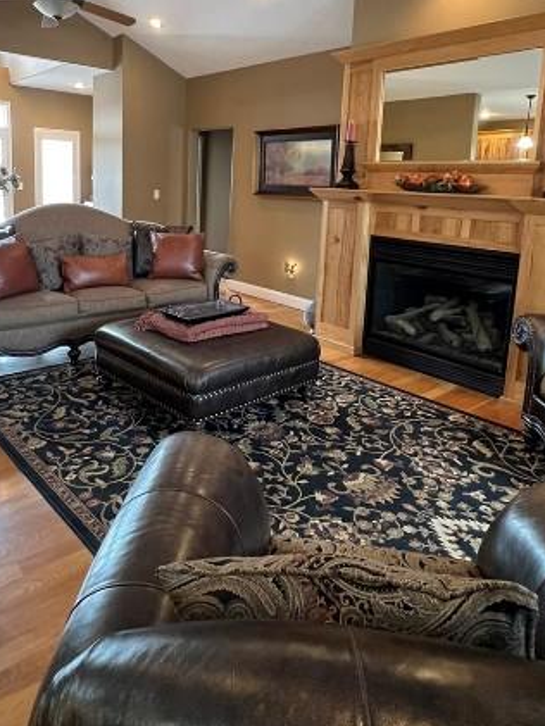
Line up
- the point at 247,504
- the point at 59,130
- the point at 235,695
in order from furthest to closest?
the point at 59,130 → the point at 247,504 → the point at 235,695

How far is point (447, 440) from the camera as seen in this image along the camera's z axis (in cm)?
310

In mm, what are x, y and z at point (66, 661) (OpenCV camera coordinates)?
(-281, 387, 811)

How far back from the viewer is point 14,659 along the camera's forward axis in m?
1.68

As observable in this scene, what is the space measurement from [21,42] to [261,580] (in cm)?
627

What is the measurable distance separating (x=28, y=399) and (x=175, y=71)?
494cm

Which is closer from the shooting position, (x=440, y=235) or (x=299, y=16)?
(x=440, y=235)

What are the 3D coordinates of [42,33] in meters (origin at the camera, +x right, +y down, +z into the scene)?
(-2.50, -3.57, 5.30)

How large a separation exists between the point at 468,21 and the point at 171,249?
273cm

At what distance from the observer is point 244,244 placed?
20.9 feet

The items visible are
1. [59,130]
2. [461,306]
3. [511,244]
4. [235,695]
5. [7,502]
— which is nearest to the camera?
[235,695]

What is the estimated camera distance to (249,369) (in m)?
2.96

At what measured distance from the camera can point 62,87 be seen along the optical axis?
24.5ft

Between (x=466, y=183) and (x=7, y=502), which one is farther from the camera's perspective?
(x=466, y=183)

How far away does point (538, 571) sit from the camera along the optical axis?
122 cm

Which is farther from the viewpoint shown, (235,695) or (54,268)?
(54,268)

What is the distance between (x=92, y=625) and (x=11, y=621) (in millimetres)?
1136

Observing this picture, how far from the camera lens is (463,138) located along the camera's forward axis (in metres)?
3.61

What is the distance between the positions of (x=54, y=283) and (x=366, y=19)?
3110 mm

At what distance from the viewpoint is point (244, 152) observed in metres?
6.05

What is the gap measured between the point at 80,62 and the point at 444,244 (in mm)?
4710

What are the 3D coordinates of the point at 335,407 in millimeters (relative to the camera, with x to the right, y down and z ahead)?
(353, 223, 3387)

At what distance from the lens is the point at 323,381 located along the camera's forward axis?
380cm
